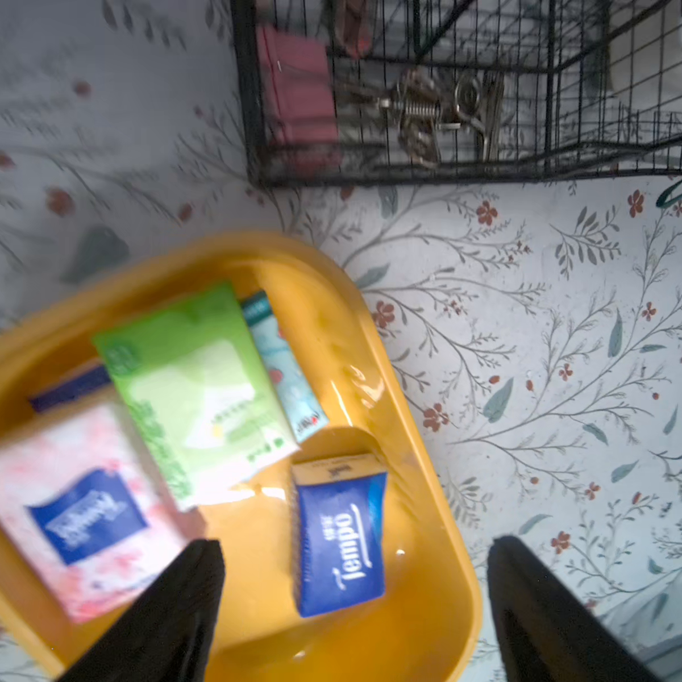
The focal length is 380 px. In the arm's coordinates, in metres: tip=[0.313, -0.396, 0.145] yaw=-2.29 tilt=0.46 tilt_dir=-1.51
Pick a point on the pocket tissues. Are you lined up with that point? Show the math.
Pocket tissues: pixel (199, 390)
Spot straight below the gripper: (294, 446)
Offset right in the image ≈ -0.035 m
Offset up in the image ≈ 0.026 m
Image right, in the arm's axes = (cos(yaw), sin(yaw)) = (cos(-2.29), sin(-2.29)) = (-0.659, -0.752)
Image up, in the arm's axes = (-sin(yaw), cos(yaw)) = (0.752, -0.659)
Move = offset right × image right + offset up × image up = -0.035 × (-0.659, -0.752) + 0.026 × (0.752, -0.659) = (0.043, 0.009) m
New position = tip + move = (0.313, -0.396) + (0.043, 0.009) = (0.356, -0.387) m
Distance to move = √(0.043² + 0.009²) = 0.044 m
Lined up (within 0.02 m)? 0.044 ≥ 0.02, so no
